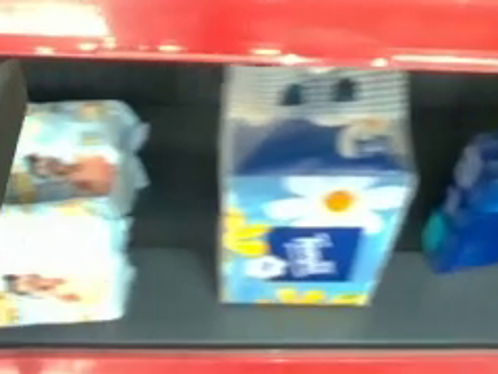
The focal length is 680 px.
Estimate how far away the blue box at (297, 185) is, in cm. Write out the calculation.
Actual span ≈ 14.2 cm
Opposite edges: (223, 185), (413, 185)
Span in the image = 413 − 223 = 190 px
Distance = focal length × actual span ÷ span in the image = 680 × 14.2 ÷ 190 = 50.8 cm
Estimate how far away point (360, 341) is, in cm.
61.9
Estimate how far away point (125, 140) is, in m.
0.64
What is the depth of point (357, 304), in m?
0.64
